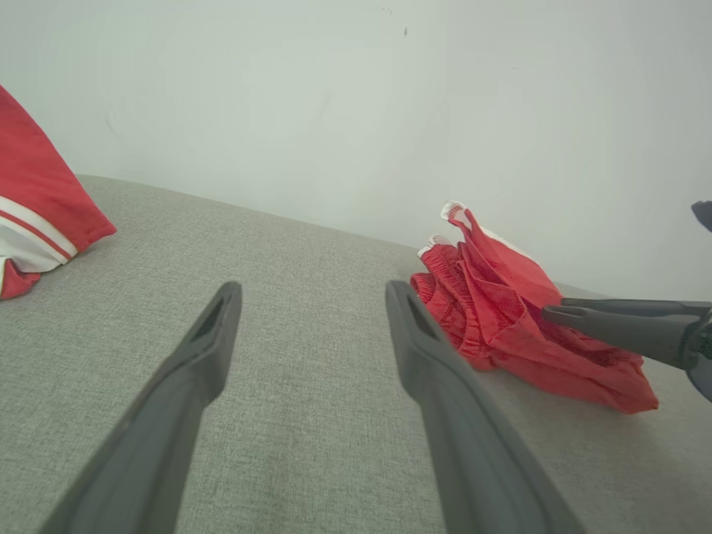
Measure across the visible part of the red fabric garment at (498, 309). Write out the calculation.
Real size ~ 18.0 cm
Edge pixels: (430, 248), (606, 405)
Size in pixels = sqrt((606 - 430)**2 + (405 - 248)**2) = 236 px
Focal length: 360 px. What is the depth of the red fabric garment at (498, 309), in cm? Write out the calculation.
Distance = focal length * real size / size in pixels = 360 * 18.0 / 236 = 27.5 cm
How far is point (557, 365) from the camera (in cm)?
24.0
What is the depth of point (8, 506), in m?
0.147
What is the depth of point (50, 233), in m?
0.251
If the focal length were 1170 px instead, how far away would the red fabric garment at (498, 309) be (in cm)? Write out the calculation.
Distance = focal length * real size / size in pixels = 1170 * 18.0 / 236 = 89.2 cm
